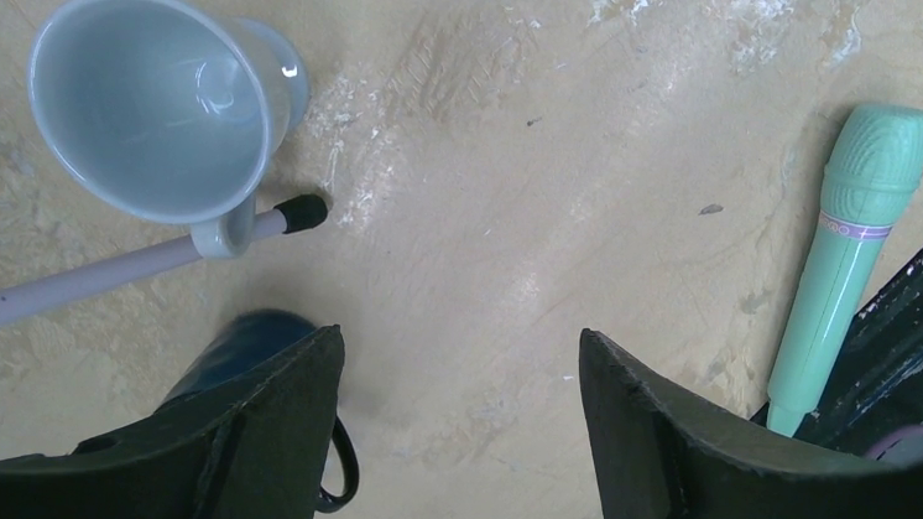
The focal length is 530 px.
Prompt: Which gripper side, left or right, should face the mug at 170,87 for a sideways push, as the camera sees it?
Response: left

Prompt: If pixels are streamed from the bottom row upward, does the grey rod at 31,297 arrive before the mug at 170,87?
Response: yes

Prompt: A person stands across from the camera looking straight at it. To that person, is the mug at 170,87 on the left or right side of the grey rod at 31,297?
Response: left

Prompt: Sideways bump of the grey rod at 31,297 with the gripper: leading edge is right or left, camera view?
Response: left

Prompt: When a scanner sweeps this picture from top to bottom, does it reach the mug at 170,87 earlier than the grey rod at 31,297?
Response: yes

